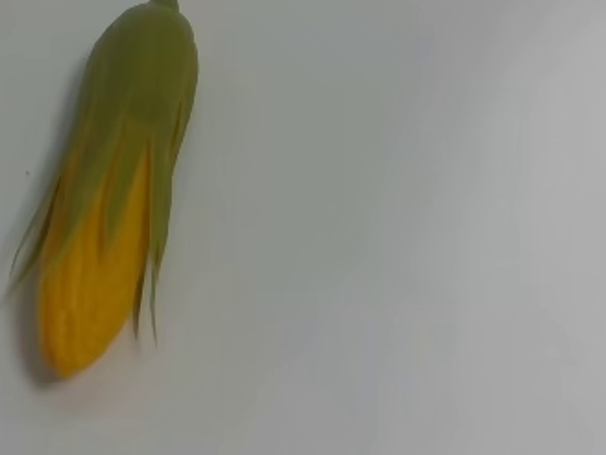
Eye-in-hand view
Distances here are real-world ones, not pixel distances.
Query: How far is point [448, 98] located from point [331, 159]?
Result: approx. 71 mm
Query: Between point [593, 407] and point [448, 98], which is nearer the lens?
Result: point [593, 407]
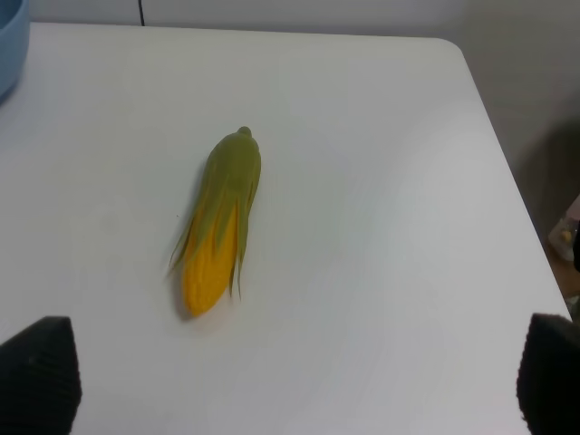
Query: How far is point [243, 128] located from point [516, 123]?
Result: approx. 522 mm
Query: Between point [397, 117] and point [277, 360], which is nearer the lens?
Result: point [277, 360]
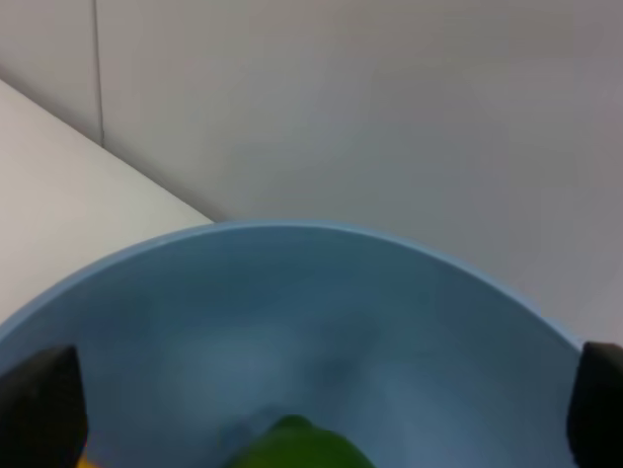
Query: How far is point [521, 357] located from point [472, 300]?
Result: approx. 23 mm
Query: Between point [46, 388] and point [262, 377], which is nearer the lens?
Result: point [46, 388]
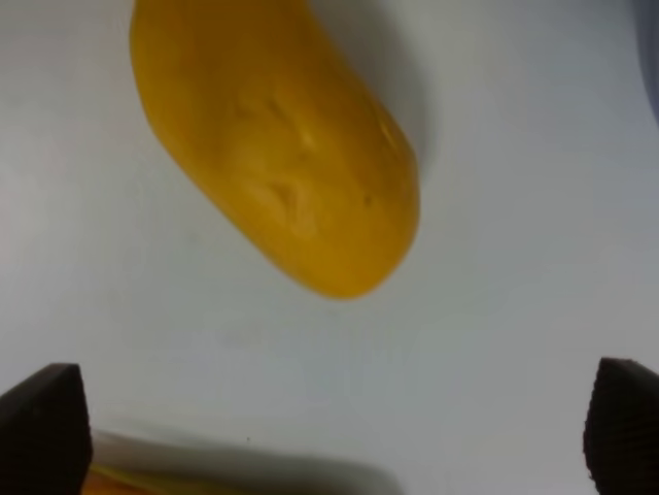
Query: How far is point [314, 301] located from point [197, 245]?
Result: approx. 50 mm
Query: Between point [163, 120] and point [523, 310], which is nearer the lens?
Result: point [163, 120]
